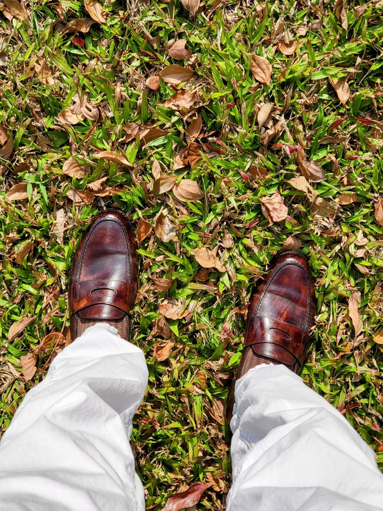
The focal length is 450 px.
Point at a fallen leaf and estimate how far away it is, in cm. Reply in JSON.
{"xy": [355, 312], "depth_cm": 69.1}
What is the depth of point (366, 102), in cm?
69.5
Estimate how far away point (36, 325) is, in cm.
70.7
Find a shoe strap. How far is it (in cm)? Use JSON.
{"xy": [102, 294], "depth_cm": 70.7}
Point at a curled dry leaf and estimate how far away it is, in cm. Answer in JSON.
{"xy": [113, 157], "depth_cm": 69.0}
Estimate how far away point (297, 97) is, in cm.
69.9
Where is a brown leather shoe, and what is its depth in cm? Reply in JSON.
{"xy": [278, 319], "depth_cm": 70.2}
